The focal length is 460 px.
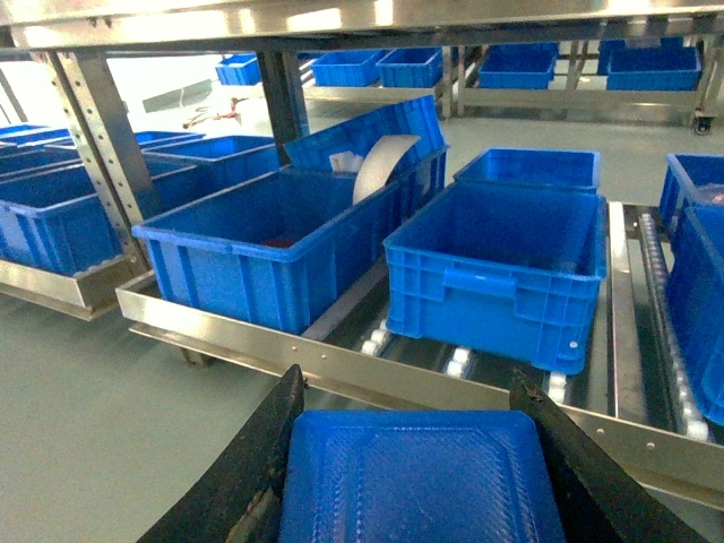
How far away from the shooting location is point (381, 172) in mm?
1045

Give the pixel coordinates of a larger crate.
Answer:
(266, 243)

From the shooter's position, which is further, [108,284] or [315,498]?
[108,284]

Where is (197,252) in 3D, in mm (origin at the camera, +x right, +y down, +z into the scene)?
(-298, -48, 783)

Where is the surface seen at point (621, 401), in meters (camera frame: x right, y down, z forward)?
(0.335, 0.161, 0.599)

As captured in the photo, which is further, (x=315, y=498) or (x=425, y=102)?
(x=425, y=102)

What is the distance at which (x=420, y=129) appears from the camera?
128.3cm

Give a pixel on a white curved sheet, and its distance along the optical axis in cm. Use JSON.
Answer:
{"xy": [379, 165], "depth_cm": 105.6}

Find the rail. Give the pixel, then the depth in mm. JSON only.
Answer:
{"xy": [372, 372], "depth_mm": 708}

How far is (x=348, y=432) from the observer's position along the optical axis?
7.5 centimetres

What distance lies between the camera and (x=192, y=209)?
0.937 meters

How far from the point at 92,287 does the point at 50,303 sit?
145 millimetres

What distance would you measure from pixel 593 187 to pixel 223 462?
1060 millimetres

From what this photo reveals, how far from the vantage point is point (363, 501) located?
6.7cm

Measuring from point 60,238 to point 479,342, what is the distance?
0.934 m

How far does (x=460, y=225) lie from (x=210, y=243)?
0.590m

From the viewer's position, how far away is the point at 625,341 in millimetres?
707

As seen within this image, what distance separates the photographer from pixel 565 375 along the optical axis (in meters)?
0.679

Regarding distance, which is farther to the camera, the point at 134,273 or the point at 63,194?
the point at 63,194

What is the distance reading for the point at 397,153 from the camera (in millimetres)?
1041
